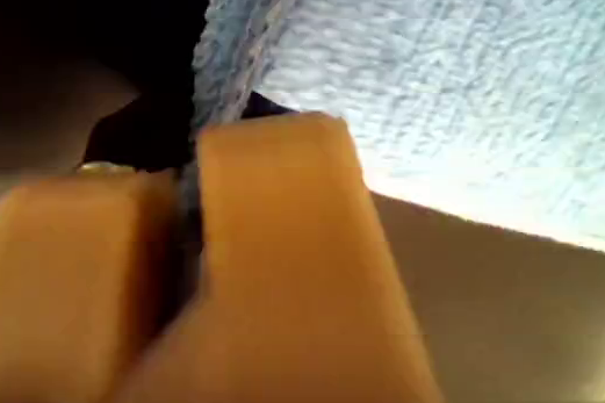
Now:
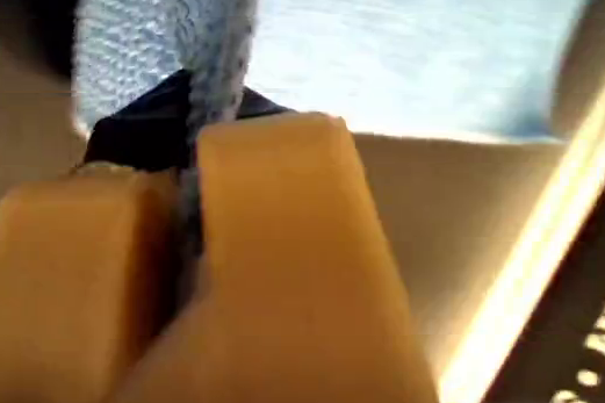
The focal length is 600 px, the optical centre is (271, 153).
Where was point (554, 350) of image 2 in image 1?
out of view
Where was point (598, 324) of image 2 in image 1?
out of view
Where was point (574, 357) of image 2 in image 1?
out of view
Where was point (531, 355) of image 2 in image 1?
out of view
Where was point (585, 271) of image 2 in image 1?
out of view
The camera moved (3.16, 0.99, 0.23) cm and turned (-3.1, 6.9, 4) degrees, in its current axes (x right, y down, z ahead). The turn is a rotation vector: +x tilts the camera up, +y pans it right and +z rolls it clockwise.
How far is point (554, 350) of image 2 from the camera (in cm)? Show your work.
Same point in image 1: out of view, so can't triangulate
Depth ≈ 46.9 cm
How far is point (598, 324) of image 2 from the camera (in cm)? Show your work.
Same point in image 1: out of view, so can't triangulate
Depth ≈ 44.8 cm
